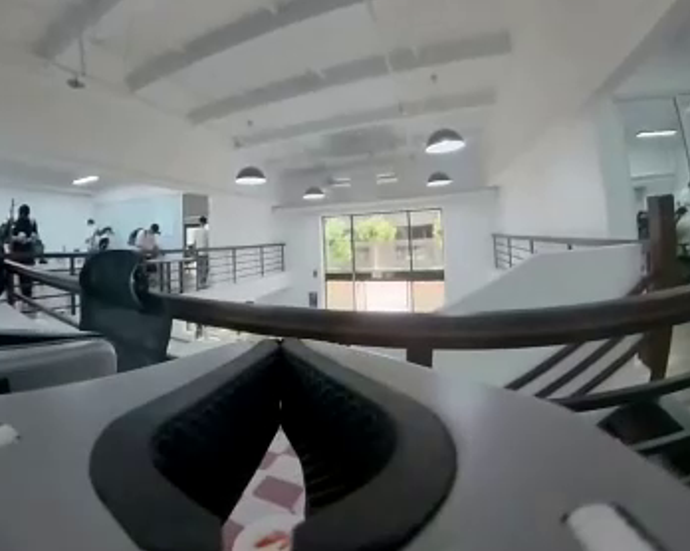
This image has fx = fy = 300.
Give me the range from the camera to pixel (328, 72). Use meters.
Its depth is about 3.72m.

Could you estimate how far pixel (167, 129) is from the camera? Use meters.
Close to 3.96m.

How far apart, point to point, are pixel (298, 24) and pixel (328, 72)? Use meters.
1.20m or so.

